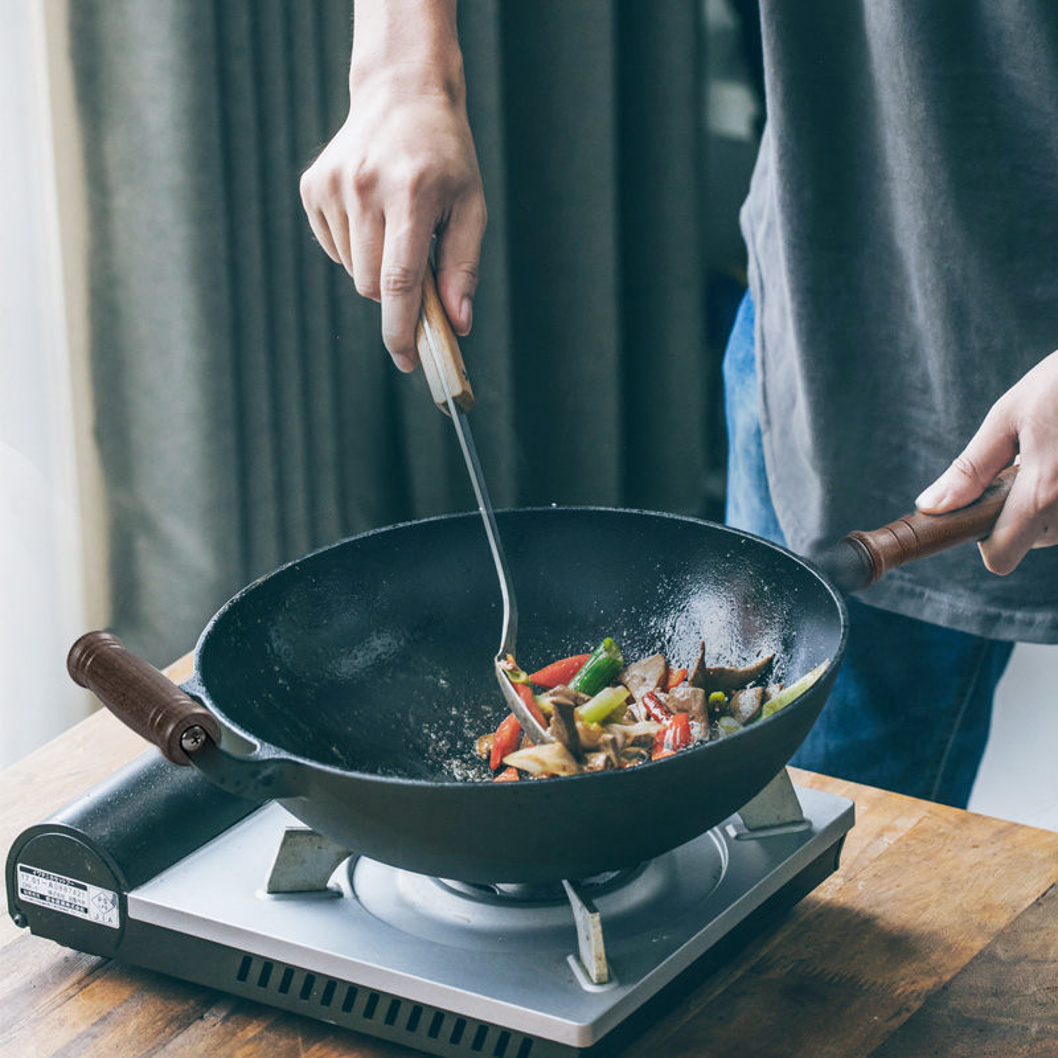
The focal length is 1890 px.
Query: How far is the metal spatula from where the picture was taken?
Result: About 98.1 cm.
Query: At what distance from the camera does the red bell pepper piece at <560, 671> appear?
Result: About 103.2 cm.
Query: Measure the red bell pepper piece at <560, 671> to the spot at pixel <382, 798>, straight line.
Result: About 26.3 cm.
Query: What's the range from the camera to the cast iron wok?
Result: About 103.3 cm.
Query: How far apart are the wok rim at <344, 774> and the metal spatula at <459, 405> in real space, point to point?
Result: About 26.4 cm.
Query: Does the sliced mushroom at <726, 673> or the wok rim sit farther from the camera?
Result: The sliced mushroom.
